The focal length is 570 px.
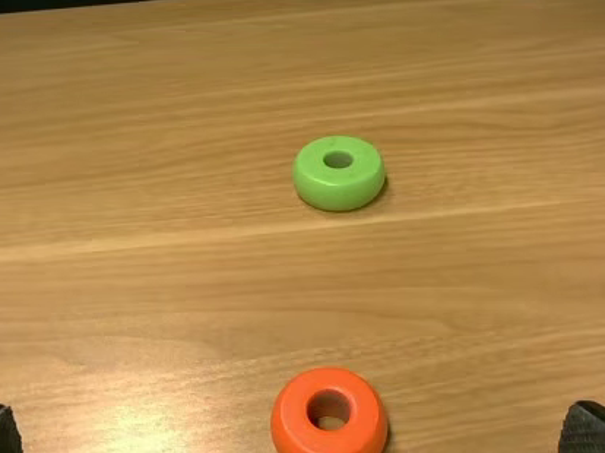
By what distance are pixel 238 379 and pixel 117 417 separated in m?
0.052

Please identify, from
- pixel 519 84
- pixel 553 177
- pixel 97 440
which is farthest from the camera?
pixel 519 84

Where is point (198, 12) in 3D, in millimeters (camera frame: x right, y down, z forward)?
(-98, -201, 538)

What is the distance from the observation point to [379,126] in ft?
1.262

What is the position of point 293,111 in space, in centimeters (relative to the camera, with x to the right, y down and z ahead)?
(-0.7, -8.0, 40.1)

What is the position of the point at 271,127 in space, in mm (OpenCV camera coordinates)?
(-21, -66, 387)

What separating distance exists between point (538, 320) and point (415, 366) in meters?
0.064

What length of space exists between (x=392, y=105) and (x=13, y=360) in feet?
0.935

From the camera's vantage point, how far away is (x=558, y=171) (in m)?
0.344

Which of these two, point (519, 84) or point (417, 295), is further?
point (519, 84)

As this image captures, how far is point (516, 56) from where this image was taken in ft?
1.490

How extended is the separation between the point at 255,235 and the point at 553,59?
0.958 ft

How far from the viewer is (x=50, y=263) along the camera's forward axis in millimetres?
296

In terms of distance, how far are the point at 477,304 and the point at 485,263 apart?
2.8 cm

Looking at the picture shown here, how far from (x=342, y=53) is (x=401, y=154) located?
0.474ft

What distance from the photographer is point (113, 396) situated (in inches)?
9.31

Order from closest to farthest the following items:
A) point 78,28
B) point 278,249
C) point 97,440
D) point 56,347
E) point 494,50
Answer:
1. point 97,440
2. point 56,347
3. point 278,249
4. point 494,50
5. point 78,28

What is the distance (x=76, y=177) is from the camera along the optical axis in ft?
1.154

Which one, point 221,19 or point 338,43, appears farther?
point 221,19

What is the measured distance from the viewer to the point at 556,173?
0.342 meters

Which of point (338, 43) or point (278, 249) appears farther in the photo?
point (338, 43)

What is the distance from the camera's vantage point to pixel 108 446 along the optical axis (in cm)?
22.0

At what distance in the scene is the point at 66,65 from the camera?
469mm
